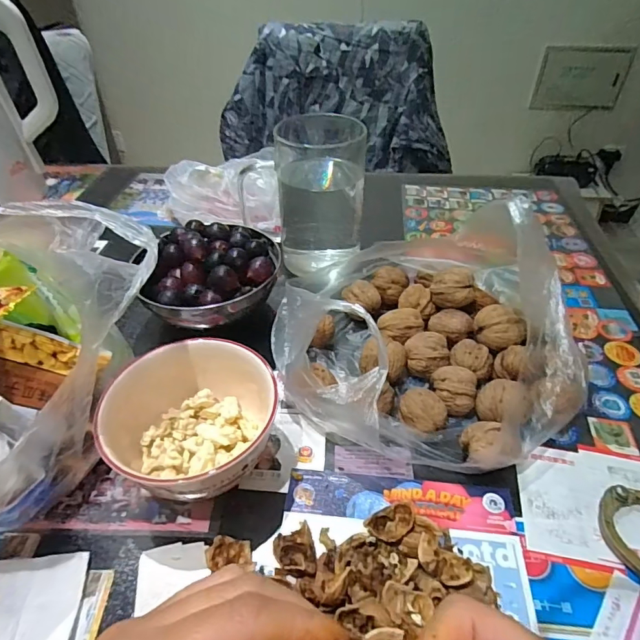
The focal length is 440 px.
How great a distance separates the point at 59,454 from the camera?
0.263 m

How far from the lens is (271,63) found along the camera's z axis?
1.025 m

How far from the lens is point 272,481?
31.8 cm

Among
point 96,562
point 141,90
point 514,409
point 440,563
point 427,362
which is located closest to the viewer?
point 440,563

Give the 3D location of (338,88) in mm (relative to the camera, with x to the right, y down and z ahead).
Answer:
(44, -557, 1067)

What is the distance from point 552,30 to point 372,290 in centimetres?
215.1

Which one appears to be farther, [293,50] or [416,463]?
[293,50]

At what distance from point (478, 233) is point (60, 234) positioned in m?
0.331

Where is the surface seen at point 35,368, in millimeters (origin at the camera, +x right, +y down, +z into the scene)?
(-189, 32, 295)

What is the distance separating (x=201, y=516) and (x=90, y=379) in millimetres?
117

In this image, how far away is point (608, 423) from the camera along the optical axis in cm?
35.5

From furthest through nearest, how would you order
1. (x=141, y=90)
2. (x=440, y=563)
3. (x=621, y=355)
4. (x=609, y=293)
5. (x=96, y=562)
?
1. (x=141, y=90)
2. (x=609, y=293)
3. (x=621, y=355)
4. (x=96, y=562)
5. (x=440, y=563)

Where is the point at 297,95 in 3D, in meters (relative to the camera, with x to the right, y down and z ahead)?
(-0.055, -0.534, 1.056)

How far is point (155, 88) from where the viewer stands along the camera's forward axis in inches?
69.95

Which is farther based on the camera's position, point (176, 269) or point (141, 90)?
point (141, 90)

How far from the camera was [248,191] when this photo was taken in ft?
1.653

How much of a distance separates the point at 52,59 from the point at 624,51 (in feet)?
6.312

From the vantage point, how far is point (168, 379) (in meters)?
0.335

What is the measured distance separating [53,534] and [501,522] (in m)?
0.295

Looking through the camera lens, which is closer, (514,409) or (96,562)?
(96,562)

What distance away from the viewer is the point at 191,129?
1.917 meters

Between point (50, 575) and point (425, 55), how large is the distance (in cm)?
118.9

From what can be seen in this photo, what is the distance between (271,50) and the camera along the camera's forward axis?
1016 millimetres
